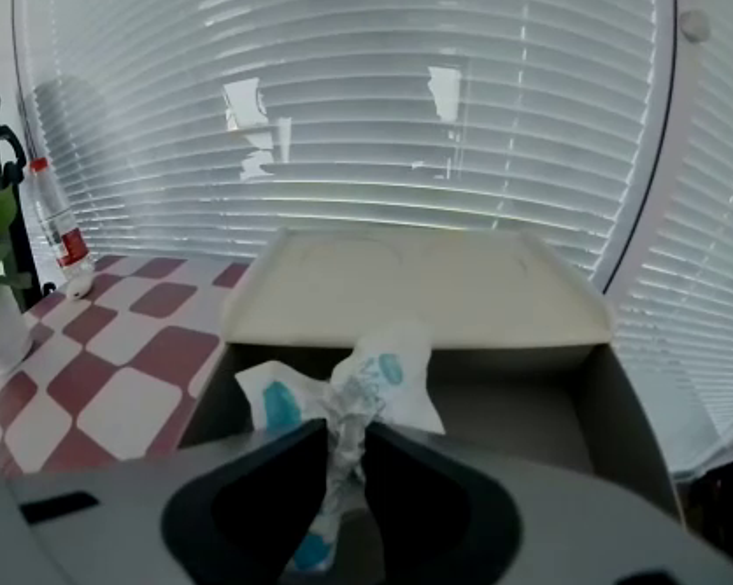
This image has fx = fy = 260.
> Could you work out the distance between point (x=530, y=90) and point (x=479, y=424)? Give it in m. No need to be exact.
0.30 metres
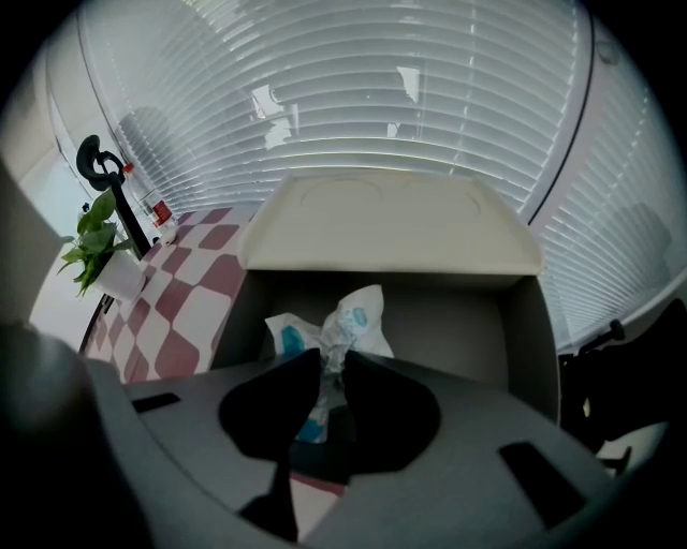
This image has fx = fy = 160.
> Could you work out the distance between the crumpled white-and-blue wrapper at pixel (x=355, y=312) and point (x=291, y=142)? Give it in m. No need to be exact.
0.28 metres
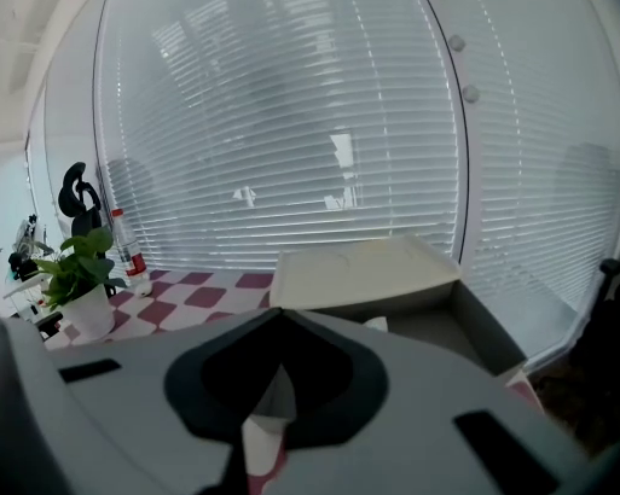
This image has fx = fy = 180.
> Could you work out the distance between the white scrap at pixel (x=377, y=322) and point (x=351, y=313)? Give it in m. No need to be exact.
0.03 metres
